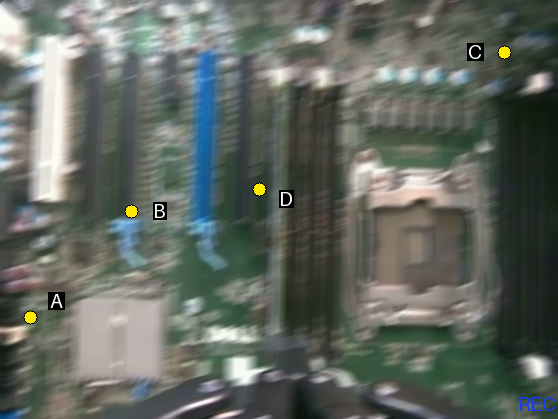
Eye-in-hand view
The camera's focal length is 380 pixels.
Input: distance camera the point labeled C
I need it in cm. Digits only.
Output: 21.2
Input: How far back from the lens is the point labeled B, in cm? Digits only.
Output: 19.5
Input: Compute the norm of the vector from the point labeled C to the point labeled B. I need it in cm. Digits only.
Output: 22.5
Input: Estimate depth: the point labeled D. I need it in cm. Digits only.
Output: 20.4
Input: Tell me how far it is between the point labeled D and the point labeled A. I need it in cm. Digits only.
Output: 14.1
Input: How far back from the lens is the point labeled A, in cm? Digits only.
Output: 19.8
